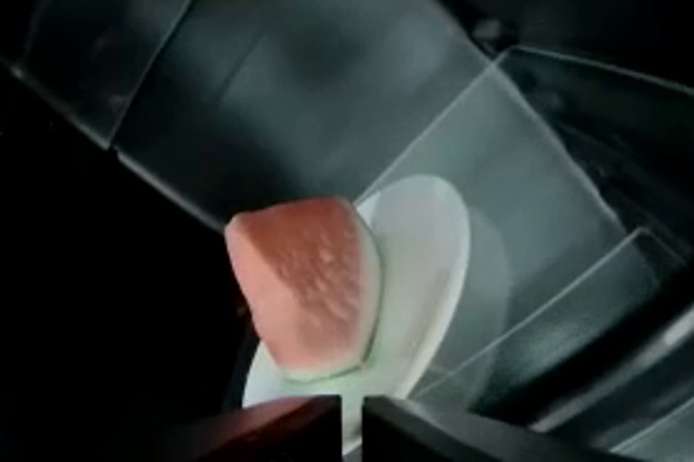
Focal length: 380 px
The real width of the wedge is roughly 5.5 cm.
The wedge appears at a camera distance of 14.9 cm.
